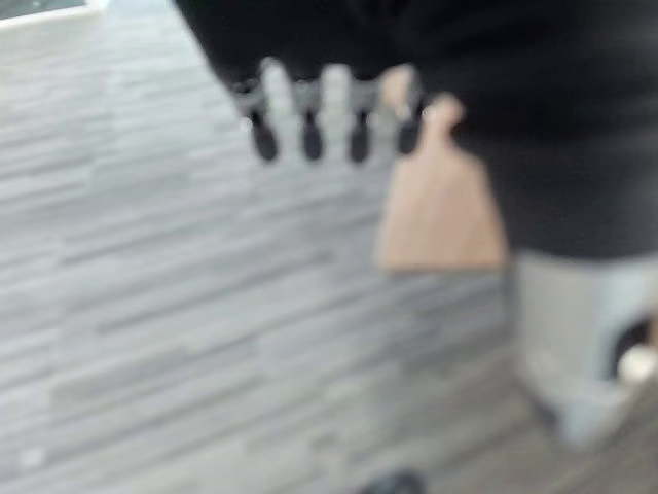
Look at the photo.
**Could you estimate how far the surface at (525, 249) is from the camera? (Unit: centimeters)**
Depth: 13.3 cm.

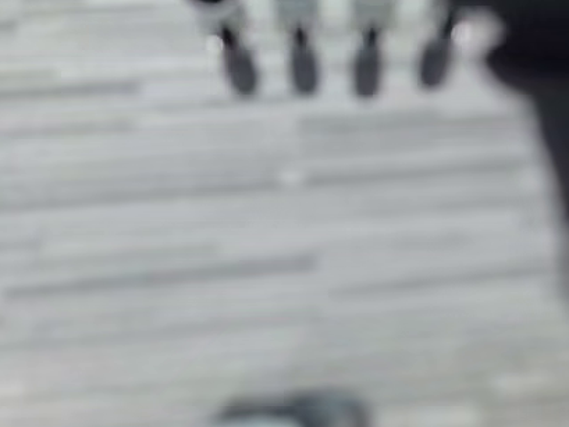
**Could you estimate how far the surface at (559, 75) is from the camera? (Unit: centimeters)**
Depth: 7.0 cm.

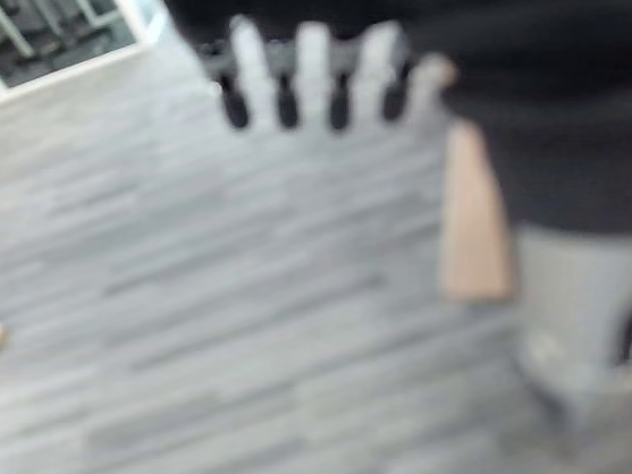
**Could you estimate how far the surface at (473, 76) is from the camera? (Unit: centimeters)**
Depth: 10.4 cm.

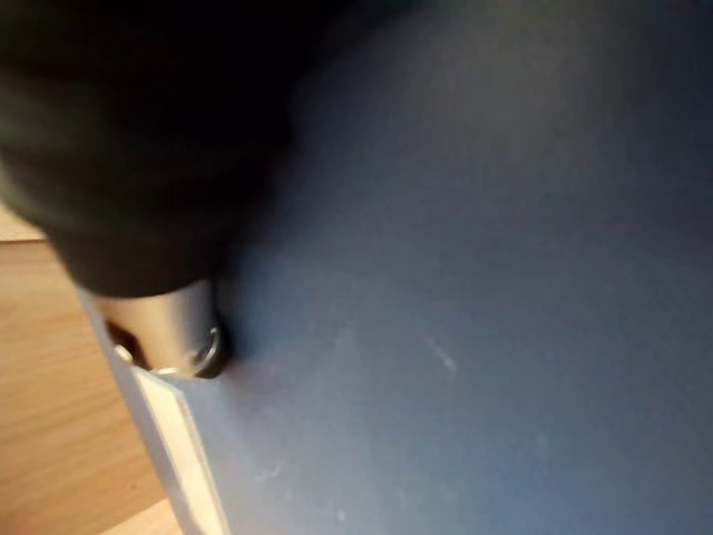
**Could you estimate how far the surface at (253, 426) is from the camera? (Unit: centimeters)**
Depth: 14.5 cm.

